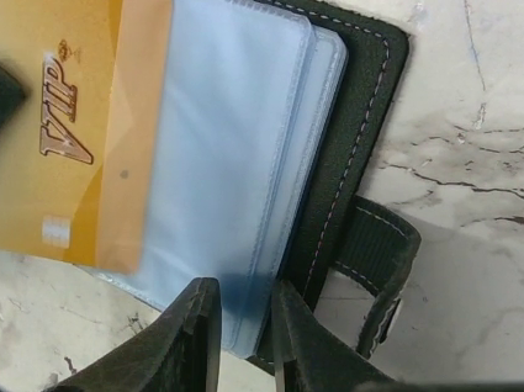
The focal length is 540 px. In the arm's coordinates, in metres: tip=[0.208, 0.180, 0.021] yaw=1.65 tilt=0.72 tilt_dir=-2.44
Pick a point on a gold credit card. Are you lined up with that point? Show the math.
Gold credit card: pixel (69, 25)
Spot straight below the gripper: (244, 289)
Offset right in the image ≈ -0.046 m
Offset up in the image ≈ 0.071 m
Image right, in the arm's axes = (cos(yaw), sin(yaw)) = (cos(1.65), sin(1.65)) = (-0.079, 0.997)
Image up, in the arm's axes = (-sin(yaw), cos(yaw)) = (-0.997, -0.079)
Move = offset right × image right + offset up × image up = -0.046 × (-0.079, 0.997) + 0.071 × (-0.997, -0.079) = (-0.067, -0.051) m
New position = tip + move = (0.208, 0.180) + (-0.067, -0.051) = (0.141, 0.129) m
Length of the move = √((-0.067)² + (-0.051)²) = 0.084 m
Lined up (within 0.02 m)? 0.084 ≥ 0.02, so no
